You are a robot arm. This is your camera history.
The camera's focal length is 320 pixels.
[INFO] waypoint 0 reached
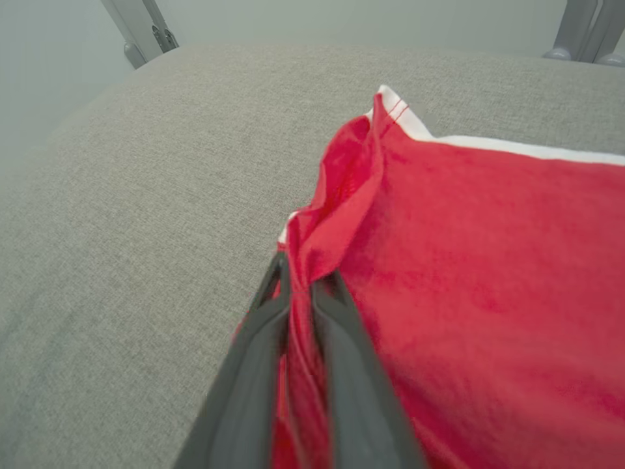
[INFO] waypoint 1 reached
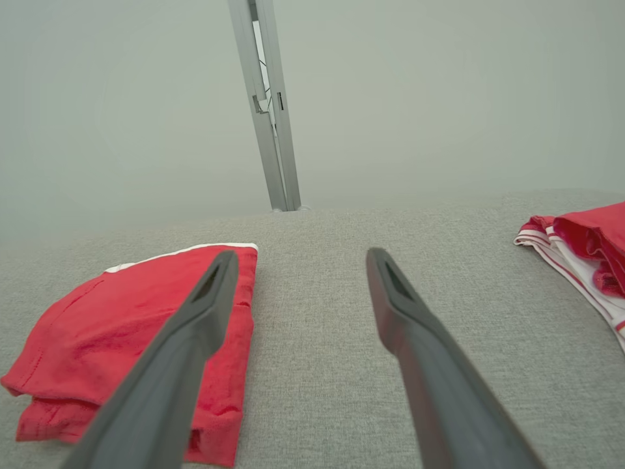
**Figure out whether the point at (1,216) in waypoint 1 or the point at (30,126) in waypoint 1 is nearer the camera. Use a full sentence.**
Looking at the point at (30,126) in waypoint 1 and the point at (1,216) in waypoint 1, what sits nearer the lens is the point at (30,126) in waypoint 1.

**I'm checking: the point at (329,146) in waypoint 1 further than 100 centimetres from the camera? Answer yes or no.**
No

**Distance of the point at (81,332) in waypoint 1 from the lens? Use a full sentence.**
The camera depth at the point at (81,332) in waypoint 1 is 21.6 centimetres.

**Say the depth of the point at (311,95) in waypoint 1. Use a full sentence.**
From where the picture was taken, the point at (311,95) in waypoint 1 is about 65.9 centimetres away.

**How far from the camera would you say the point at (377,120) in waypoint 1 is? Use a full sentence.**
The depth of the point at (377,120) in waypoint 1 is 67.6 centimetres.

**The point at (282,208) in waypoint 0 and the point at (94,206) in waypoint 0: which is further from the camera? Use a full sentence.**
Comparing the point at (94,206) in waypoint 0 and the point at (282,208) in waypoint 0, the more distant object is the point at (94,206) in waypoint 0.

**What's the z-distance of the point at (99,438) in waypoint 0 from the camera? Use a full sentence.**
The depth of the point at (99,438) in waypoint 0 is 14.8 centimetres.

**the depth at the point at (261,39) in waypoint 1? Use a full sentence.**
Seen from the camera, the point at (261,39) in waypoint 1 lies at a depth of 61.8 centimetres.

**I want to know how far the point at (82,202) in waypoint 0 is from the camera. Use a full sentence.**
The point at (82,202) in waypoint 0 has a depth from the camera of 25.4 centimetres.

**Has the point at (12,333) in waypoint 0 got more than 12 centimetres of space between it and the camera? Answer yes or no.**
Yes

